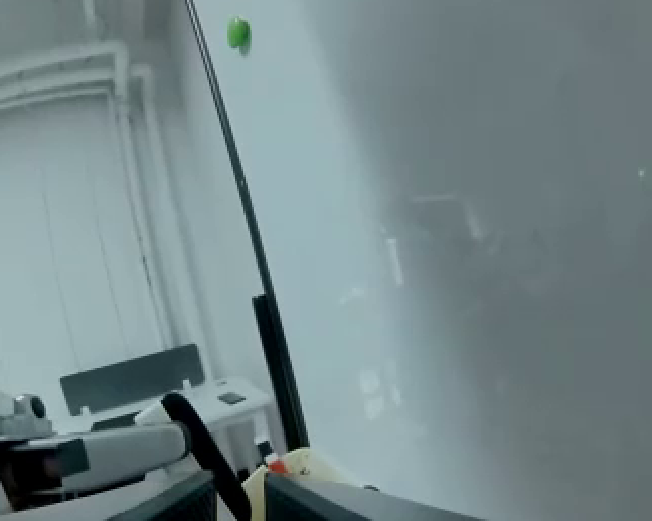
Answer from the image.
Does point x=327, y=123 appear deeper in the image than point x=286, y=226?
No.

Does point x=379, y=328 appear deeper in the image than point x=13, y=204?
No.

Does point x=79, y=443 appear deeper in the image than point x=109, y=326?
No.

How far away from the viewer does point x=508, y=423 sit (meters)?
About 0.109 meters.

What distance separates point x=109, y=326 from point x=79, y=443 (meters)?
About 1.772 meters.

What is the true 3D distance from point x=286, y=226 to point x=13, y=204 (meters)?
About 2.153 meters.

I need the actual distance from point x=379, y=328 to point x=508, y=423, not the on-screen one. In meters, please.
About 0.082 meters.

